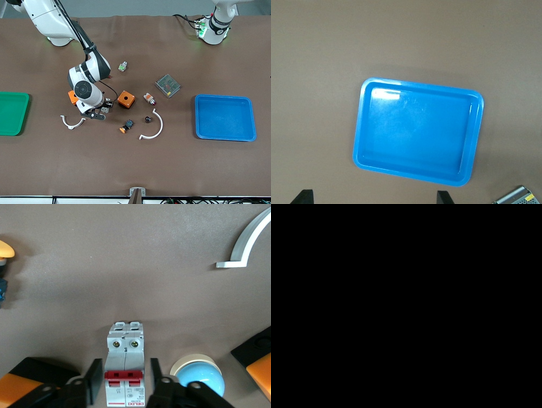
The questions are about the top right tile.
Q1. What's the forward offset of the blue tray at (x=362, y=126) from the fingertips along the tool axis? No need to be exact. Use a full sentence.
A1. Only counting the approach direction, the blue tray at (x=362, y=126) is forward of the fingertip plane by 44 centimetres.

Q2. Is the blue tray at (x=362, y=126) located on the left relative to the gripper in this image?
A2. yes

